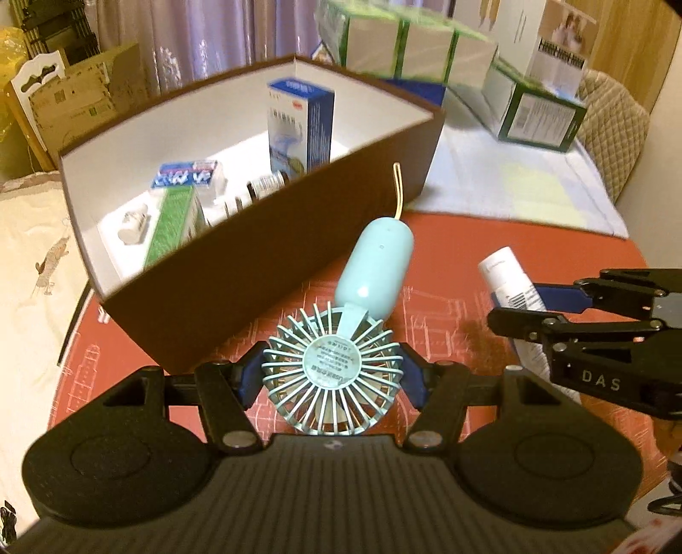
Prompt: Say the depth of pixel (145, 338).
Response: Estimated at 17cm.

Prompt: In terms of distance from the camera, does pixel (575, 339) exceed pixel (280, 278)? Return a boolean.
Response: false

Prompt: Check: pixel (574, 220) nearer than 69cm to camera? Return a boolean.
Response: true

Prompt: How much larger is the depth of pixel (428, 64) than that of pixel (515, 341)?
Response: Close to 21cm.

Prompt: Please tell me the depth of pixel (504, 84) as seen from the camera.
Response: Close to 43cm.

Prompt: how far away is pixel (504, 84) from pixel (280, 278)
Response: roughly 51cm

